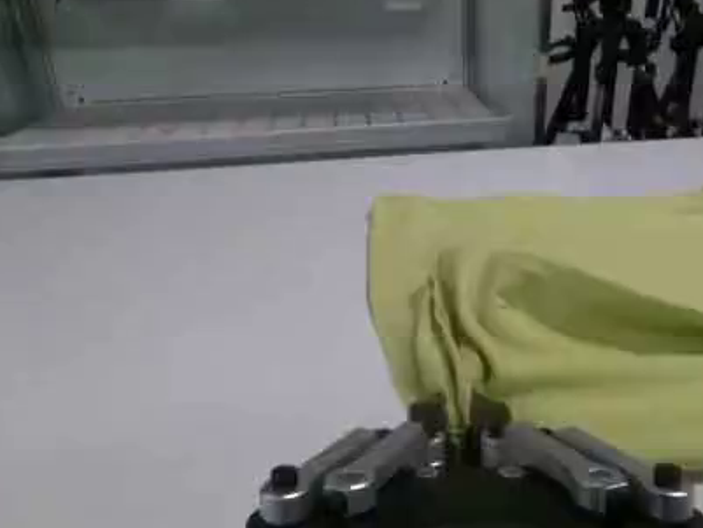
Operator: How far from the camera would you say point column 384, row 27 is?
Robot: 129cm
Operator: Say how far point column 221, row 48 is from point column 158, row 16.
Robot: 13cm
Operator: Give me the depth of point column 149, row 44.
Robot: 129cm
